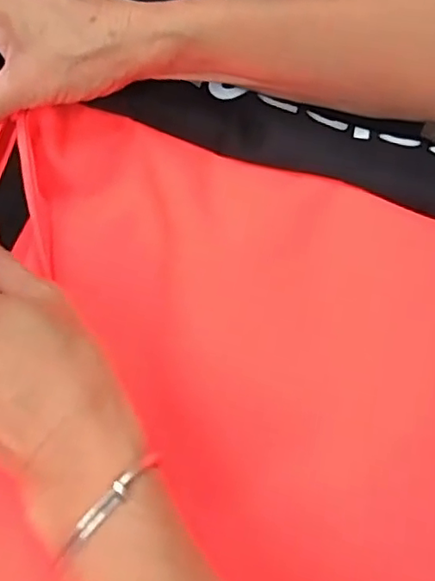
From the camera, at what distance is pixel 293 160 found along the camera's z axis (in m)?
0.330

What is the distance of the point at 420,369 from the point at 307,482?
0.251 feet

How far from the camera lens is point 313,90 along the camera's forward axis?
320 mm

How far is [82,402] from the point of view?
260mm

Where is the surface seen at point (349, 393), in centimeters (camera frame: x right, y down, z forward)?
(6.4, 4.6, 32.6)

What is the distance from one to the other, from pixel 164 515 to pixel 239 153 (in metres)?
0.180

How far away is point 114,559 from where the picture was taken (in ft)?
0.813

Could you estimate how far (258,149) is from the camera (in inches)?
13.14

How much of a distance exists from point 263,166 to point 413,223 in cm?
8.3

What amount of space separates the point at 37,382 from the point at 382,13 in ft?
0.773

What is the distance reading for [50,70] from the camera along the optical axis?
0.285 meters

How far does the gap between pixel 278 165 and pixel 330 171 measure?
28 mm

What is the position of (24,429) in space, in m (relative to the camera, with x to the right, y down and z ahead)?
(-0.077, 0.051, 0.259)

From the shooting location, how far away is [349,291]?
330mm

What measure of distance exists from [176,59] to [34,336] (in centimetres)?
15.0

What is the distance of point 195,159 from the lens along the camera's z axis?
1.104ft

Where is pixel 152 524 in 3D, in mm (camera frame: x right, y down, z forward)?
(-25, 81, 252)

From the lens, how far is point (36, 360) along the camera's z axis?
25.6cm
